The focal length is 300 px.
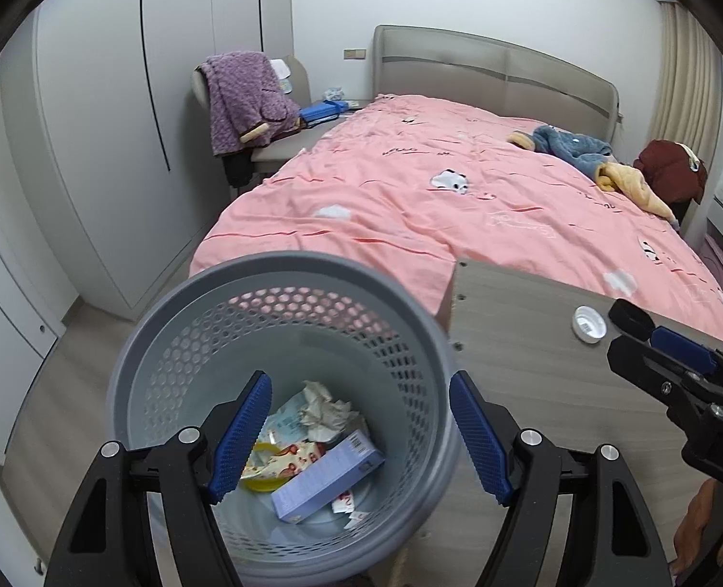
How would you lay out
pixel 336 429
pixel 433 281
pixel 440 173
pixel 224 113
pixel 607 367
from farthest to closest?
pixel 224 113, pixel 440 173, pixel 433 281, pixel 336 429, pixel 607 367

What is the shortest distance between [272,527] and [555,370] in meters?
0.356

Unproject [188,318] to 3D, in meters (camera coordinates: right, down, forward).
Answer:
(-0.161, 0.022, 0.241)

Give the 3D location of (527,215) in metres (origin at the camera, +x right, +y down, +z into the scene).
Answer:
(0.338, -0.164, 0.524)

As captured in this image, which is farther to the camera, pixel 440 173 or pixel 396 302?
pixel 440 173

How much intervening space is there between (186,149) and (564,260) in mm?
1506

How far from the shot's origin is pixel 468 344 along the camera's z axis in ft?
0.747

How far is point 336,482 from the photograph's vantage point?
294 millimetres

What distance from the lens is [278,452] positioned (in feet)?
1.061

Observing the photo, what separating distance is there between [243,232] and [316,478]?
0.448 meters

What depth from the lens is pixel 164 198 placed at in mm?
1069

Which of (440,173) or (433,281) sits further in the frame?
(440,173)

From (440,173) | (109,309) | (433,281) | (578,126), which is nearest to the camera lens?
(433,281)

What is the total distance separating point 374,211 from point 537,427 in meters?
0.433

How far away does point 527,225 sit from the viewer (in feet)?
1.630

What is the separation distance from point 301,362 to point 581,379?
1.004ft

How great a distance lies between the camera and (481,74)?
1.485 m

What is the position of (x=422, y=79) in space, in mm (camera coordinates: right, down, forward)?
(418, -1484, 1618)

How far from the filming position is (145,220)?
993 millimetres

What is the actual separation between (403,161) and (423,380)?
649 millimetres

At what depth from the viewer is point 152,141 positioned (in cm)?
89.6

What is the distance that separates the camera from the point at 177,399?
23.4cm

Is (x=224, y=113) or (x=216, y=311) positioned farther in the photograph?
(x=224, y=113)
